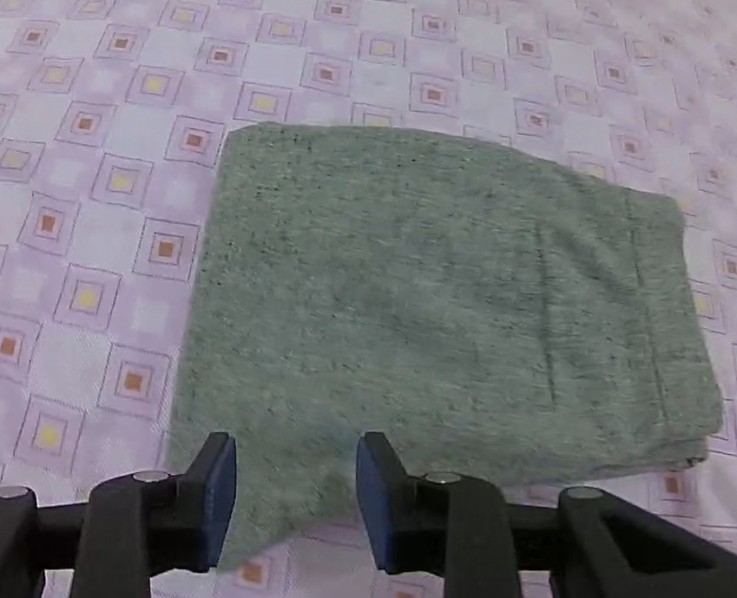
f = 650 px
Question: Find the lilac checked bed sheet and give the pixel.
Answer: (15, 182)

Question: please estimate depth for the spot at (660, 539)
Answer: It's roughly 8.4 centimetres from the lens.

